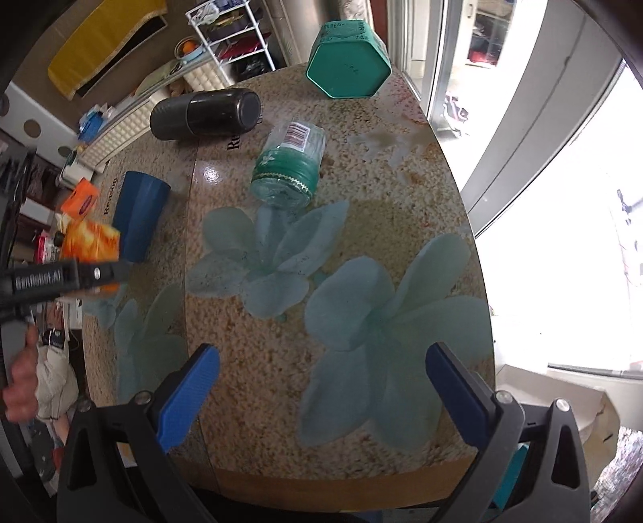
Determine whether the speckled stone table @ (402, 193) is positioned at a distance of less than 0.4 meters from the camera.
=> Yes
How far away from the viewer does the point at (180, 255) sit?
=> 27.6 centimeters
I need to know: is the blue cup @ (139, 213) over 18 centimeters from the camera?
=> Yes
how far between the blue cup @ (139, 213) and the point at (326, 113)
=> 28.2 centimeters
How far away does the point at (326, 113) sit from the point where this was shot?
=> 28.1 centimeters
